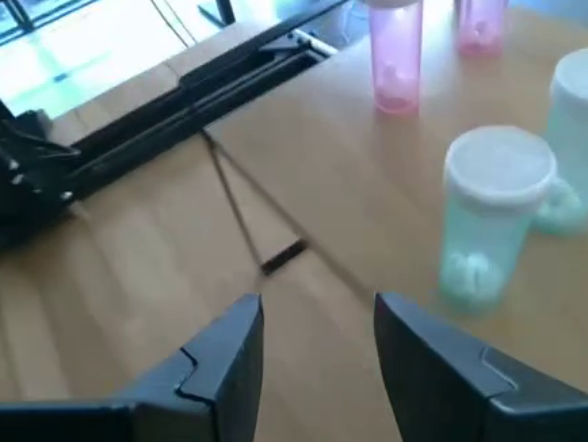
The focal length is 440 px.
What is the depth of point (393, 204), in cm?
19.0
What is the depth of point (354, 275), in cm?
17.2
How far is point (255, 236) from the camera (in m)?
0.388
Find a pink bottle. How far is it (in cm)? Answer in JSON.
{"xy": [394, 79], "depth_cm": 21.2}
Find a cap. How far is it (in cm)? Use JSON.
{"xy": [500, 160], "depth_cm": 11.2}
